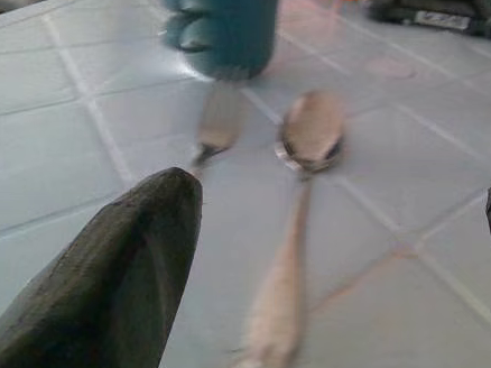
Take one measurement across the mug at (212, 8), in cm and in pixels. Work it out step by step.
Physical size ≈ 8.0 cm
Edge pixels: (163, 4), (275, 15)
Size in the image = sqrt((275 - 163)^2 + (15 - 4)^2) = 113 px
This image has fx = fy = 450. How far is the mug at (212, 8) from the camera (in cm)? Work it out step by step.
Depth = focal length * physical size / size in the image = 450 * 8.0 / 113 = 31.9 cm
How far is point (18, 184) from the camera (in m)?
0.22
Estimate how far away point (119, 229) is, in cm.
7.0
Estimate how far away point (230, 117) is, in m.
0.31
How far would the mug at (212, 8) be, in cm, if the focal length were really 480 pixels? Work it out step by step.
Depth = focal length * physical size / size in the image = 480 * 8.0 / 113 = 34.0 cm
